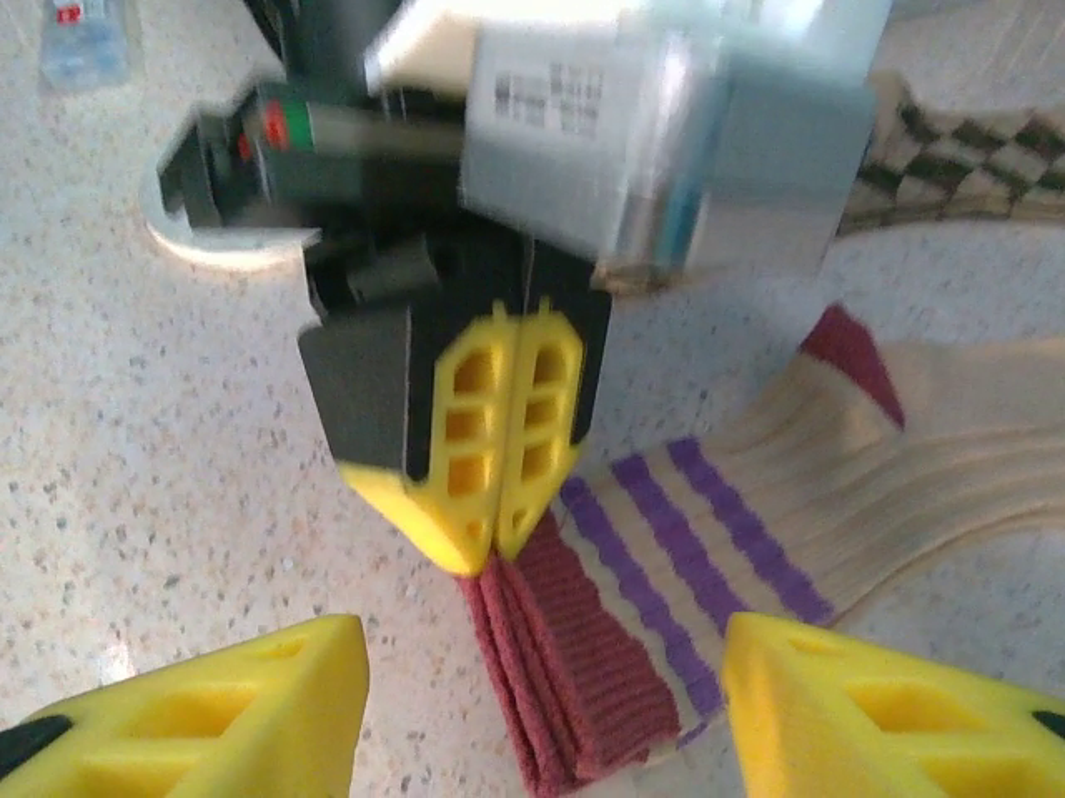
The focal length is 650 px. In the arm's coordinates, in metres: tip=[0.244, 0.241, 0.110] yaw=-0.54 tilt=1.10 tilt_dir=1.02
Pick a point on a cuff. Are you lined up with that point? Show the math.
Cuff: at (583, 675)
Spot straight below the gripper: (539, 734)
Offset right in the picture: about 0.011 m
Offset up in the picture: about 0.013 m
Picture right, in the arm's axes = (cos(yaw), sin(yaw)) = (cos(-0.54), sin(-0.54)) = (0.858, -0.514)
Picture up, in the arm's axes = (-sin(yaw), cos(yaw)) = (0.514, 0.858)
Move = offset right * picture right + offset up * picture up = 0.011 * (0.858, -0.514) + 0.013 * (0.514, 0.858) = (0.016, 0.005) m
Goal = tip + move = (0.244, 0.241) + (0.016, 0.005) = (0.260, 0.246) m
Distance to move = sqrt(0.016^2 + 0.005^2) = 0.017 m
Lined up (within 0.02 m)? 0.017 < 0.02, so yes
